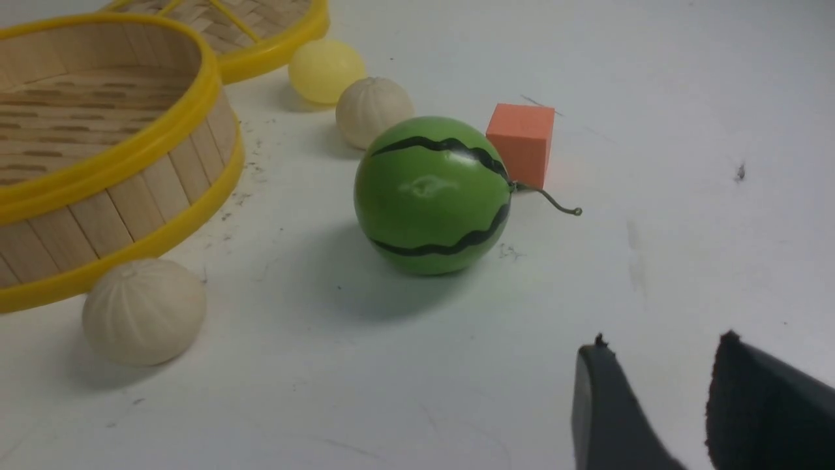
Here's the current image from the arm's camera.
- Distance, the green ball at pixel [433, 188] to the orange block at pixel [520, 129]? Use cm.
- The distance is about 9.5 cm.
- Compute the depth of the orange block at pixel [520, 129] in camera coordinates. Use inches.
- The camera is 12.6 in from the orange block at pixel [520, 129].
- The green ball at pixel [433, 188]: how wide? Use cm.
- 6.9 cm wide.
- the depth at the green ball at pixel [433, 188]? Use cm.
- I'd estimate 24.8 cm.
